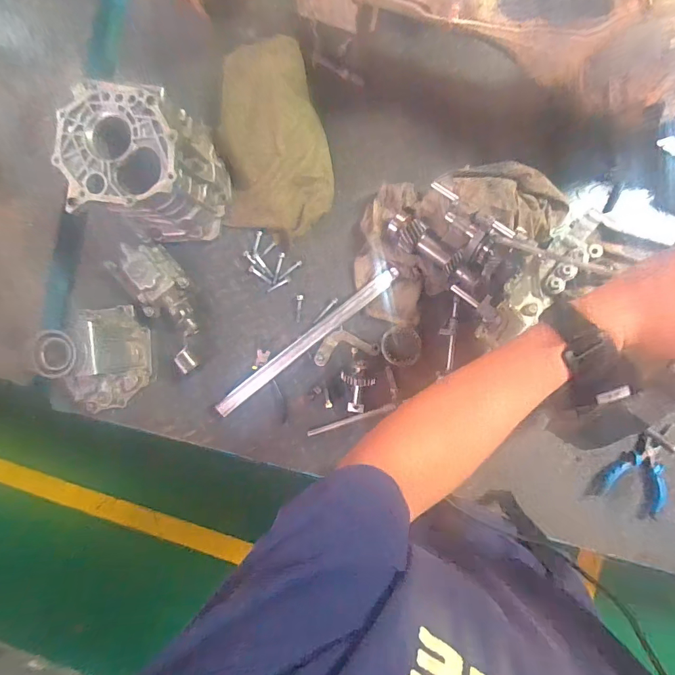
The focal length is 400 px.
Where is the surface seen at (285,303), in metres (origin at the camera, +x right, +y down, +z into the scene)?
(-0.092, -0.060, 0.717)

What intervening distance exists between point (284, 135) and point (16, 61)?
0.512m

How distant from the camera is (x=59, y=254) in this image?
74.6 cm

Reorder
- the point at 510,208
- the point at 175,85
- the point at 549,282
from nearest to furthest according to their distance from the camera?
1. the point at 549,282
2. the point at 510,208
3. the point at 175,85

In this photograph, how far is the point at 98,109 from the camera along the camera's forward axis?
0.548 m

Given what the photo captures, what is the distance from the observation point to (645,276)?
297 millimetres

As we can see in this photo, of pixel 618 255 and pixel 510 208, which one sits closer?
pixel 618 255

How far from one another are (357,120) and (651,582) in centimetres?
103.8

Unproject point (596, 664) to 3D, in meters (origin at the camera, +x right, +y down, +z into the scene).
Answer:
(0.189, 0.238, 0.293)

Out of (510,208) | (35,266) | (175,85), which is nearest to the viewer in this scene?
(510,208)

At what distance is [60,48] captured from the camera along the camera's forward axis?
0.710m

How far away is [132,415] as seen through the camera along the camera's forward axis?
2.391 feet

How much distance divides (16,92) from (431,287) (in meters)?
0.804

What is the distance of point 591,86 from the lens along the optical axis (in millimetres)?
514

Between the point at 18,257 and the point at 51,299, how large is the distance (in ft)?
0.333

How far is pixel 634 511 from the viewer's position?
2.138 feet

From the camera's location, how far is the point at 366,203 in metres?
0.685

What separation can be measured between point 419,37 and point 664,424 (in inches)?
29.49

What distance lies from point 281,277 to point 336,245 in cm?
11.2

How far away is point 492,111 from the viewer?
688mm

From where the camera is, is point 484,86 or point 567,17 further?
point 484,86

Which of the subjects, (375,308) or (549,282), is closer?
(549,282)

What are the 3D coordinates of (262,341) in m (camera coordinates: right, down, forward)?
(-0.134, 0.008, 0.722)
